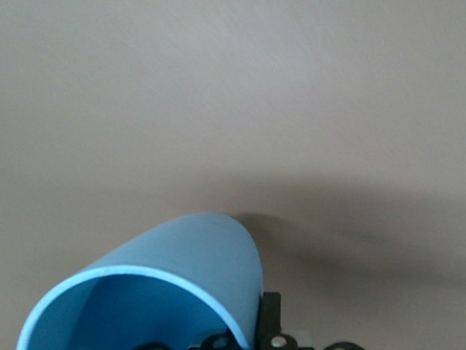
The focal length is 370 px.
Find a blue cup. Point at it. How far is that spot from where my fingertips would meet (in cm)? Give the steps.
Where the fingertips would meet: pixel (257, 314), depth ≈ 16.4 cm
Blue cup: pixel (185, 280), depth ≈ 11.7 cm
Forward = object depth - fingertip depth = 11.7 - 16.4 = -4.7 cm
Right of the fingertips ≈ -2.0 cm
Down from the fingertips ≈ -2.9 cm
Total distance = √(forward² + right² + down²) = √((-4.7)² + (-2.0)² + (-2.9)²) = 5.9 cm
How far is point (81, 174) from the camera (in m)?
0.27
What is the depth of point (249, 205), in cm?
27.5
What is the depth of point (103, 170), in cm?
27.2
